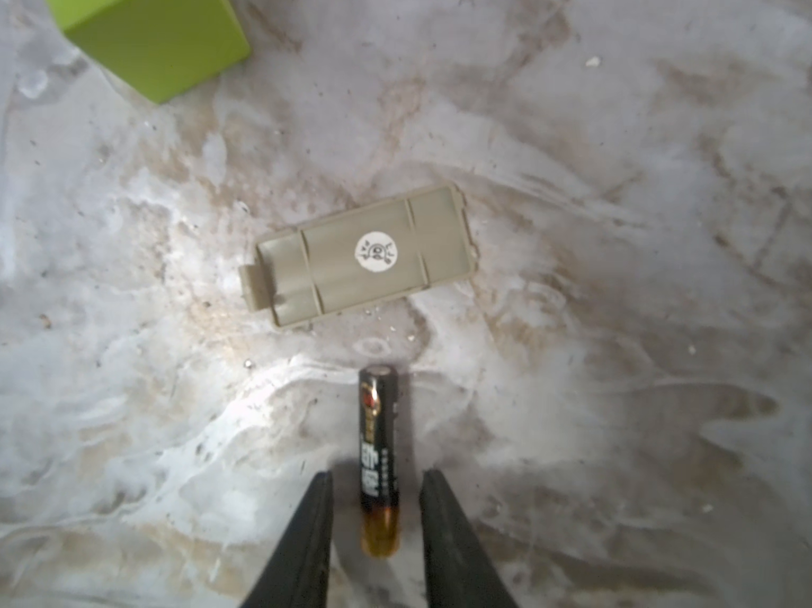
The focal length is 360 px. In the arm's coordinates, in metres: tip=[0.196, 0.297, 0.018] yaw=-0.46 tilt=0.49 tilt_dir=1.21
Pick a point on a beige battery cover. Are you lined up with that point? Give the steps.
Beige battery cover: at (365, 262)
Where the gripper would land: (373, 490)
Gap right in the picture ≈ -0.002 m
Gap up in the picture ≈ 0.056 m
Picture right, in the arm's axes = (cos(yaw), sin(yaw)) = (cos(-0.46), sin(-0.46)) = (0.896, -0.444)
Picture up, in the arm's axes = (-sin(yaw), cos(yaw)) = (0.444, 0.896)
Move = gap right * picture right + gap up * picture up = -0.002 * (0.896, -0.444) + 0.056 * (0.444, 0.896) = (0.023, 0.051) m
Goal = tip + move = (0.196, 0.297) + (0.023, 0.051) = (0.219, 0.348) m
Distance to move = sqrt(0.023^2 + 0.051^2) = 0.056 m
Lined up (within 0.02 m)? 0.056 >= 0.02, so no
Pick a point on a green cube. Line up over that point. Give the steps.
Green cube: at (153, 27)
Where the gripper would land: (373, 490)
Gap right in the picture ≈ -0.045 m
Gap up in the picture ≈ 0.102 m
Picture right, in the arm's axes = (cos(yaw), sin(yaw)) = (cos(-0.46), sin(-0.46)) = (0.896, -0.444)
Picture up, in the arm's axes = (-sin(yaw), cos(yaw)) = (0.444, 0.896)
Move = gap right * picture right + gap up * picture up = -0.045 * (0.896, -0.444) + 0.102 * (0.444, 0.896) = (0.005, 0.111) m
Goal = tip + move = (0.196, 0.297) + (0.005, 0.111) = (0.201, 0.408) m
Distance to move = sqrt(0.005^2 + 0.111^2) = 0.111 m
Lined up before moving (within 0.02 m)? 0.111 >= 0.02, so no
